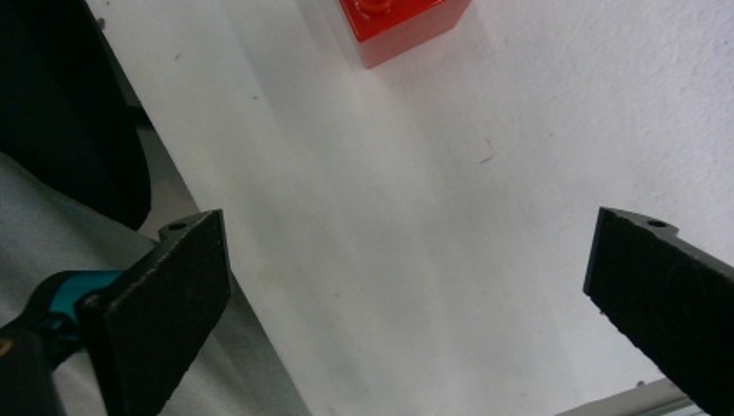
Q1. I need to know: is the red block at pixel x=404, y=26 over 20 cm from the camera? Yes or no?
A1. No.

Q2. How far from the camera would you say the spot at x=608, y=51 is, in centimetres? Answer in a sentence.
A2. That's 12.5 cm.

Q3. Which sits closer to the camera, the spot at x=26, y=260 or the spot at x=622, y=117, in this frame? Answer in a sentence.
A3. Pretty sure it's the spot at x=622, y=117.

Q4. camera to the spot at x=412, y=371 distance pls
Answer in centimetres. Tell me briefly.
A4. Approximately 14.6 cm.

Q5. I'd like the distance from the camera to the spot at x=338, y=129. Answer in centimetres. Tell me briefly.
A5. Somewhere near 13.1 cm.

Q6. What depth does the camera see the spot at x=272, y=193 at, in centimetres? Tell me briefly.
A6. 13.5 cm, roughly.

